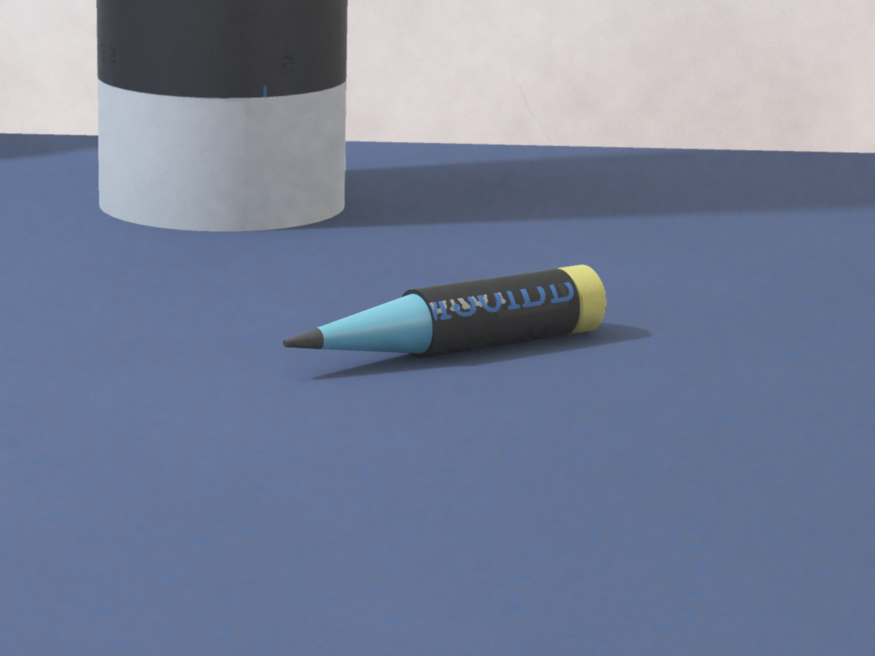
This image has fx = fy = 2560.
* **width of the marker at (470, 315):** 1.7 centimetres.
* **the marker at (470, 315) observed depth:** 62.8 centimetres.
